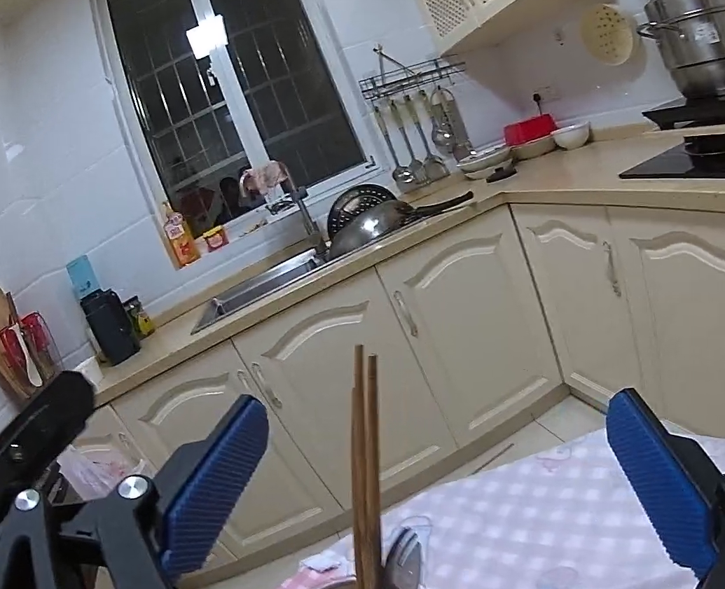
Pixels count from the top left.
**Which sits further from the lens, point [412, 50] or point [554, 158]?
a. point [554, 158]
b. point [412, 50]**
b.

**Which sits further from the lens, point [247, 554] or point [268, 111]?
a. point [268, 111]
b. point [247, 554]**
a.

**Which sits further from the lens, point [390, 88] or point [648, 80]?
a. point [390, 88]
b. point [648, 80]**
a.

**what is distance between point [268, 111] and point [412, 50]
a. 0.31 m
b. 1.34 m
c. 0.15 m
d. 0.64 m**
d.

**How far from the camera would you say point [634, 12] is?
a. 0.45 m
b. 1.30 m
c. 0.64 m
d. 0.91 m**
d.

**How far is point [390, 88] to point [648, 80]?
a. 2.15 m
b. 4.72 m
c. 0.98 m
d. 0.45 m**
c.

